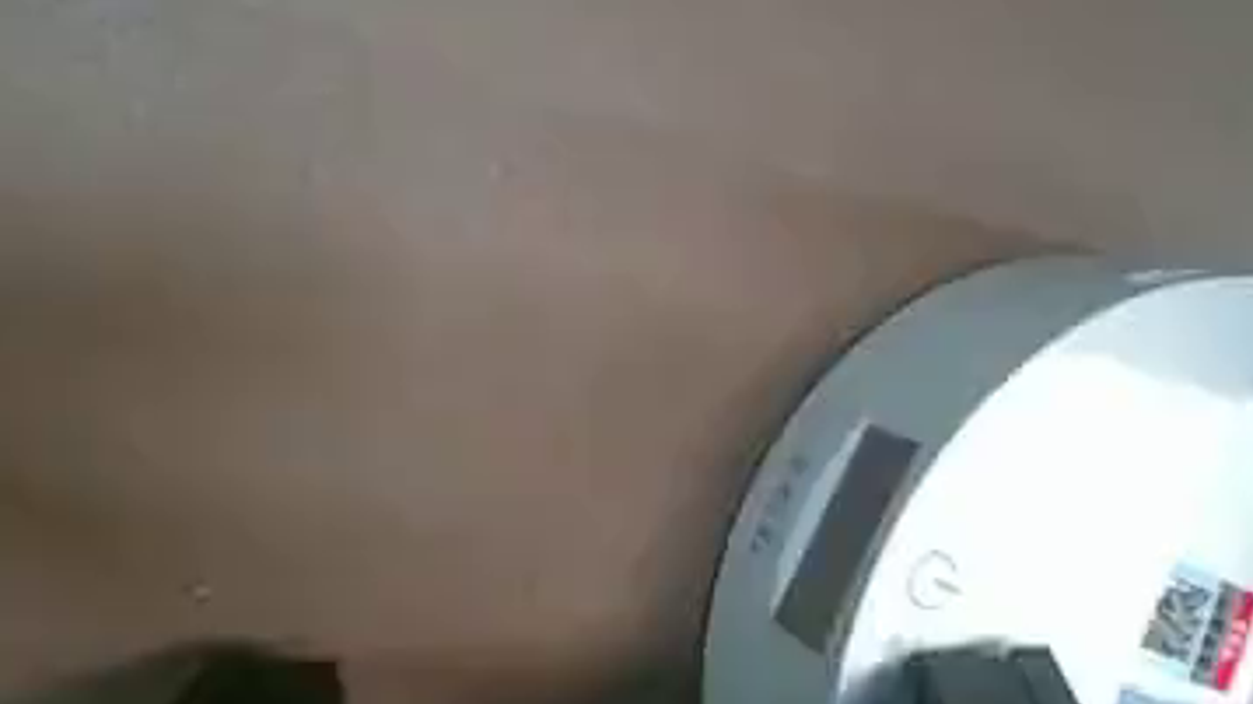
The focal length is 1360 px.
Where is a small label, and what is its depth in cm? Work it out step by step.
Pixel: (1198, 628)
Opposite edges: (1181, 678), (1222, 578)
Apparent span = √((1222 - 1181)² + (678 - 578)²) = 108 px
Actual span ≈ 1.5 cm
Distance = focal length × actual span / apparent span = 1360 × 1.5 / 108 = 18.9 cm
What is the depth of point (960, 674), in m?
0.14
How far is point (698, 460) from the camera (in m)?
0.18
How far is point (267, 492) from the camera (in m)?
0.16
